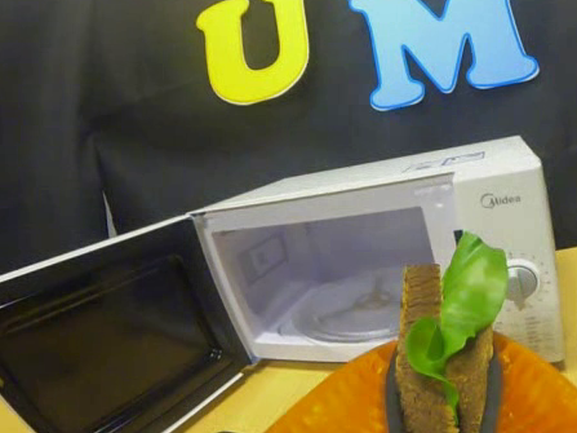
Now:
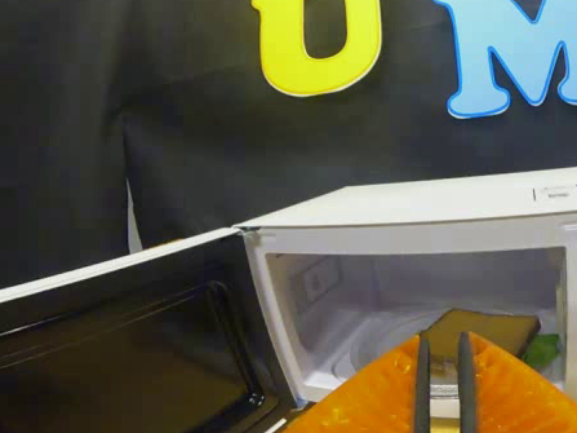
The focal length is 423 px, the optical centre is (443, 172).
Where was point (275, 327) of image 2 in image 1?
[226, 294]
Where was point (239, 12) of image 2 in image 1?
[186, 33]
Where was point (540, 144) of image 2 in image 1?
[455, 127]
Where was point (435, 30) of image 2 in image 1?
[355, 34]
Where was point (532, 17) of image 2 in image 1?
[439, 14]
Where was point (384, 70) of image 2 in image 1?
[313, 74]
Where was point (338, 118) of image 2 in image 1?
[280, 121]
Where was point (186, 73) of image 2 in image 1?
[146, 92]
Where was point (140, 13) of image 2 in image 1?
[99, 40]
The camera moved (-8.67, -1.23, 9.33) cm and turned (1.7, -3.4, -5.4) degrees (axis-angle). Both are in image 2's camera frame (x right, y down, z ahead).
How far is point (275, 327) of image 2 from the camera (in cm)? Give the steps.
Same point in image 1: (226, 294)
Lens distortion: too large to triangulate
Depth by eye ≈ 35.3 cm
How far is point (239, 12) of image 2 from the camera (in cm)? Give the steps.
Same point in image 1: (186, 33)
Lens distortion: too large to triangulate
Depth by eye ≈ 79.4 cm
